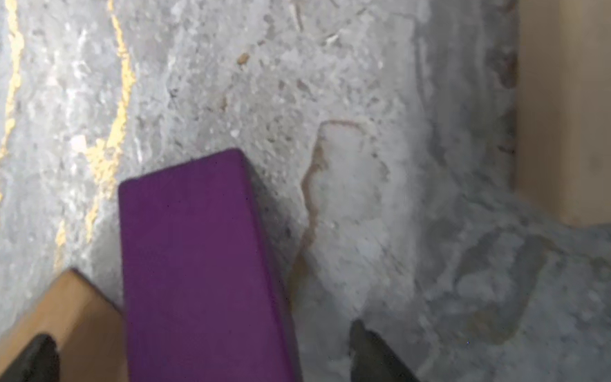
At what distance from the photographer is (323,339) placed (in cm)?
11.9

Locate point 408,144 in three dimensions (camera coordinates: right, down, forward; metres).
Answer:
(0.020, -0.010, 0.104)

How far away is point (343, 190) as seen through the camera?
105 mm

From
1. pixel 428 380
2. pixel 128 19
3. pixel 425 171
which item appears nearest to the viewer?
pixel 128 19

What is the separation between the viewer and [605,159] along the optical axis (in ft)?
0.312

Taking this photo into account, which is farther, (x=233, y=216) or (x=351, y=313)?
(x=351, y=313)

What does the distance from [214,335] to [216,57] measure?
0.048 meters

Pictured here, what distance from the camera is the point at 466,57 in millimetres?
98

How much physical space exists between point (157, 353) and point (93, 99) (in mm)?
47

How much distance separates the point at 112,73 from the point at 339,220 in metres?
0.057

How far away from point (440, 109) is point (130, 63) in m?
0.064

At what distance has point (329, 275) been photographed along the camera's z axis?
4.43 inches

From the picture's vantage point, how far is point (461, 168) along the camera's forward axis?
107 millimetres

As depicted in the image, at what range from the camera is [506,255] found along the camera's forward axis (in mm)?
117

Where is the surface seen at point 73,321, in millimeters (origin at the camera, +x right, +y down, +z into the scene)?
(-49, 26, 96)

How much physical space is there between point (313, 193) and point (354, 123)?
0.054ft

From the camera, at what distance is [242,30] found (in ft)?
0.292

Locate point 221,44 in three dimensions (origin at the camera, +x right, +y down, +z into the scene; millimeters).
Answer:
(-17, -28, 89)

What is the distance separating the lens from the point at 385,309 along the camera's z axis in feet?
0.386

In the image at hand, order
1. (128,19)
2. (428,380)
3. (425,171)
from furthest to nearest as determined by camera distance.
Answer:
(428,380) → (425,171) → (128,19)

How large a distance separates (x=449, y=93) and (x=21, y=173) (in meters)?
0.092

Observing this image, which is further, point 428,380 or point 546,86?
point 428,380
